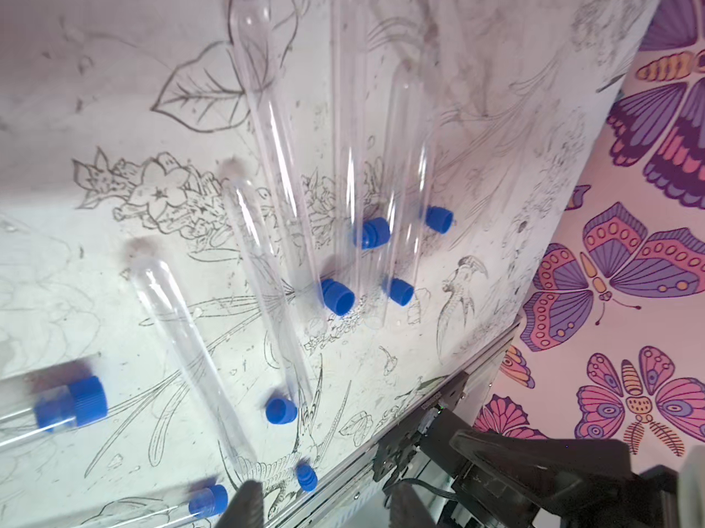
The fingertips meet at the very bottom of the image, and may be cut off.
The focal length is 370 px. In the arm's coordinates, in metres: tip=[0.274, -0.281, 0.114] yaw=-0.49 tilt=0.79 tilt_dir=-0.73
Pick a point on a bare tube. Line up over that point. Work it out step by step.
Bare tube: pixel (239, 194)
Where the gripper would land: (158, 314)
Offset right in the picture ≈ 0.044 m
Offset up in the picture ≈ 0.037 m
Picture right, in the arm's axes = (cos(yaw), sin(yaw)) = (cos(-0.49), sin(-0.49)) = (0.882, -0.471)
Picture up, in the arm's axes = (-sin(yaw), cos(yaw)) = (0.471, 0.882)
Move = offset right × picture right + offset up × picture up = 0.044 × (0.882, -0.471) + 0.037 × (0.471, 0.882) = (0.056, 0.012) m
Goal = tip + move = (0.274, -0.281) + (0.056, 0.012) = (0.330, -0.269) m
Length of the move = √(0.056² + 0.012²) = 0.057 m
Lined up before moving (within 0.02 m)? 0.057 ≥ 0.02, so no
